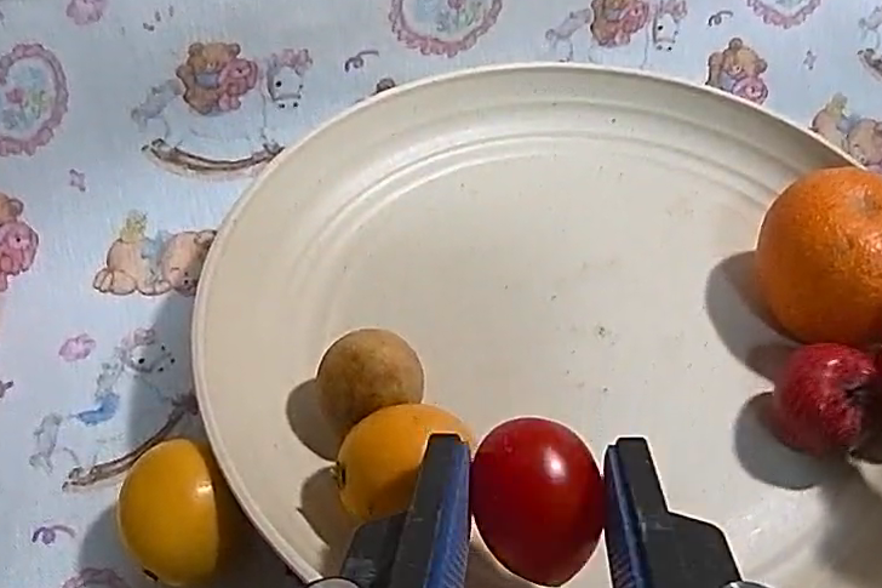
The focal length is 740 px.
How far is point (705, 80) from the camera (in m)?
0.270
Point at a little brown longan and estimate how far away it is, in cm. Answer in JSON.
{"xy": [370, 375], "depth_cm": 15.0}
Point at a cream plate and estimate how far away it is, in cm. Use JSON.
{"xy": [533, 136], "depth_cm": 23.1}
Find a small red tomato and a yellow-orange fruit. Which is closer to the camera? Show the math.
Small red tomato: at (539, 518), depth: about 10.4 cm
Yellow-orange fruit: at (388, 451), depth: about 13.2 cm
Depths: 10.4 < 13.2
Answer: small red tomato
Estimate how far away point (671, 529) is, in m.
0.087
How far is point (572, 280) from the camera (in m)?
0.199
